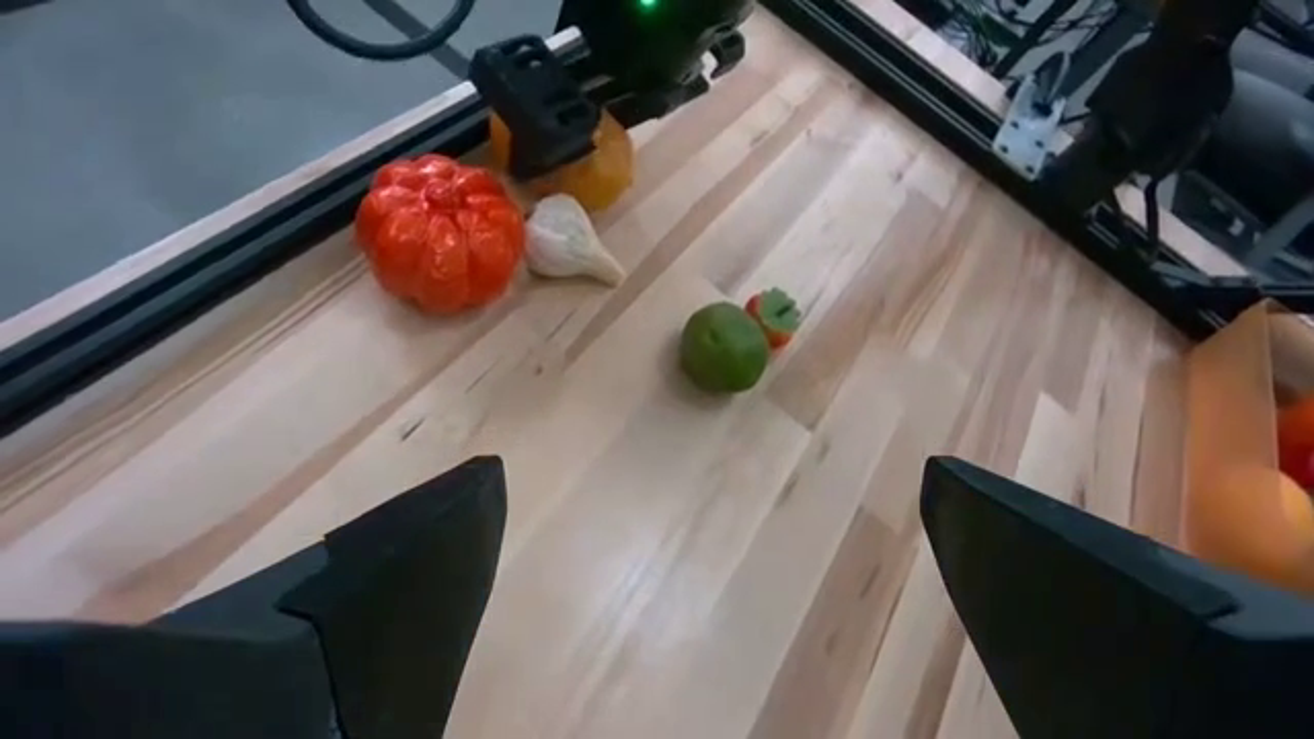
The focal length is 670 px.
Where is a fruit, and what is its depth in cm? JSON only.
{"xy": [723, 339], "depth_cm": 35.8}
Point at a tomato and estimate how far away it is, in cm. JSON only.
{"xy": [440, 222], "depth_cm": 31.2}
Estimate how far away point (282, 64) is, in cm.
151.7
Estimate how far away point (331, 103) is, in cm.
151.0
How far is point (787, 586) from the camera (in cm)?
34.7
